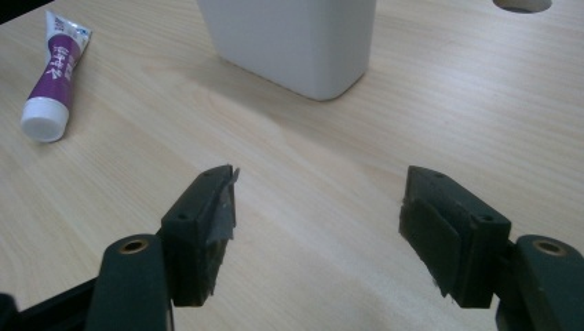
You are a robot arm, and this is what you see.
* **dist the bin near (292, 42) to the tube near (55, 76) (centimeters):** 21.2
* **closest between pixel (379, 157) and the tube near (55, 76):** pixel (379, 157)
* **the bin near (292, 42) depth from viewpoint (centimeters):** 20.5
* **pixel (503, 283) depth estimate (centimeters):** 6.8
* **more distant: pixel (294, 131) or pixel (64, 25):** pixel (64, 25)
* **pixel (18, 71) depth beyond pixel (289, 77) (centimeters):** 9.2
* **pixel (255, 90) observed depth (centimeters):** 25.9
